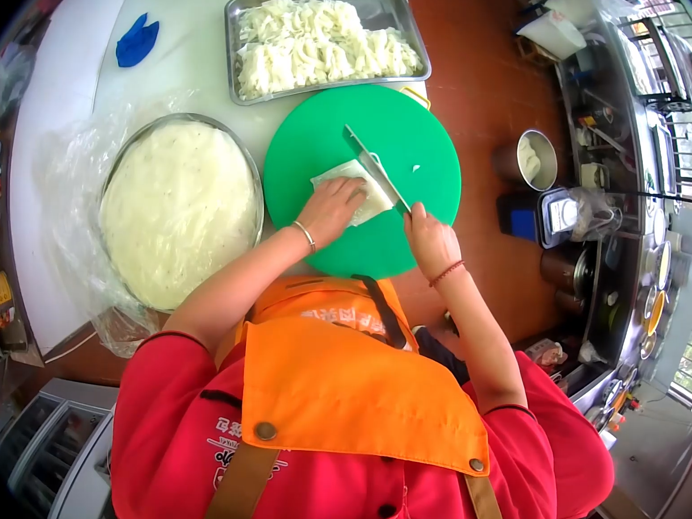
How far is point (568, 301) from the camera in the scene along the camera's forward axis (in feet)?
4.83

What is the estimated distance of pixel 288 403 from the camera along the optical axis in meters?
0.17

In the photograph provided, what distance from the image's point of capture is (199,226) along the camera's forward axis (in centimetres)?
46.2

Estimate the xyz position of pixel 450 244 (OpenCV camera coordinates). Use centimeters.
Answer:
(16.9, -2.5, 42.0)

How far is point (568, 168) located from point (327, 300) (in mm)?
2039

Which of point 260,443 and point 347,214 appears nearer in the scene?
point 260,443

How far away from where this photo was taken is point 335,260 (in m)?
0.55

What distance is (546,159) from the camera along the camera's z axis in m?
1.21

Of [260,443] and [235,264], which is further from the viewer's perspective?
[235,264]

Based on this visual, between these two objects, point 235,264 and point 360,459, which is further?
point 235,264

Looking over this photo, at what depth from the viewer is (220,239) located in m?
0.48

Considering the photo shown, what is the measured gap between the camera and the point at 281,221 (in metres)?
0.53

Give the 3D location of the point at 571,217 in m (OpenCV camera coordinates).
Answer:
(1.244, -0.240, 1.128)

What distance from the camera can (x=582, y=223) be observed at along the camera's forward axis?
3.930ft

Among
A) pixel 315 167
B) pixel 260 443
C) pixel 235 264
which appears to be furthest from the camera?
pixel 315 167

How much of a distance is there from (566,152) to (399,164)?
5.937 ft

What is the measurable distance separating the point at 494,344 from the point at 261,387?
1.060 feet

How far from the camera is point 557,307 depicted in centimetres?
159.6

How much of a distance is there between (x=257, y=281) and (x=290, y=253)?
0.236ft

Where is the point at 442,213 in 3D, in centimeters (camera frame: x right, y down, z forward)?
(20.7, -10.0, 56.0)

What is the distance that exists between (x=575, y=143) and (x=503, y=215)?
3.019 feet

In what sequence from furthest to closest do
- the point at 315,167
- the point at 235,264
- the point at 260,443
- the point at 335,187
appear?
the point at 315,167 → the point at 335,187 → the point at 235,264 → the point at 260,443

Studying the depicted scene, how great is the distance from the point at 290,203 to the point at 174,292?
0.967 feet
